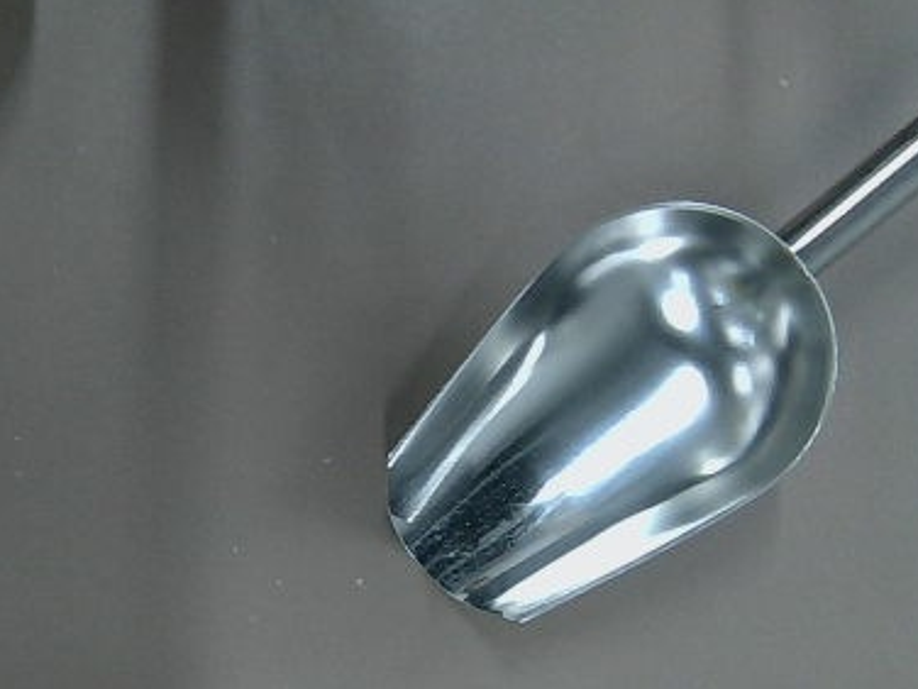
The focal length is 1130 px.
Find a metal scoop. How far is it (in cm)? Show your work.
Position in the image: (650, 384)
Opposite edges: (672, 203), (810, 442)
Apparent size = sqrt((810 - 672)^2 + (442 - 203)^2) = 276 px
Physical size: about 8.5 cm
Distance from the camera = focal length * physical size / apparent size = 1130 * 8.5 / 276 = 34.8 cm
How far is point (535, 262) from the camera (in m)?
0.388
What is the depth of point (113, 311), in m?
0.386
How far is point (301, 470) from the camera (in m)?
0.385
